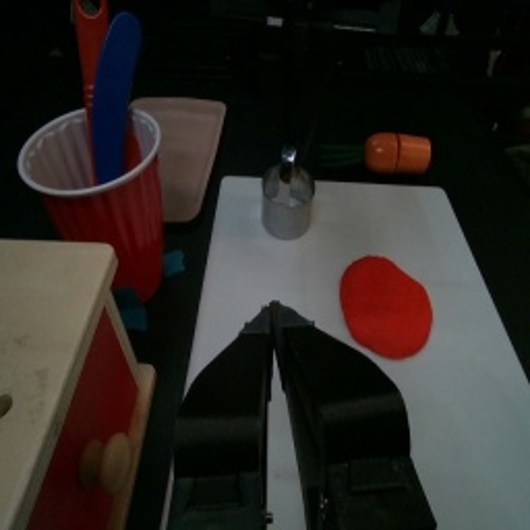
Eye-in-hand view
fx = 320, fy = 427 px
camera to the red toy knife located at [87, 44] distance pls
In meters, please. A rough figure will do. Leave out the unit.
0.25
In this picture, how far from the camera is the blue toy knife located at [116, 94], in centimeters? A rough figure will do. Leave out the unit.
25
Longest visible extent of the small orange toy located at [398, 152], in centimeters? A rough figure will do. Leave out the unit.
8
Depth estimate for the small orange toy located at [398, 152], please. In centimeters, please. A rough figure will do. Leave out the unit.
38
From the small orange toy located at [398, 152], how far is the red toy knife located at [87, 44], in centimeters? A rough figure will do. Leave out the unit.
33
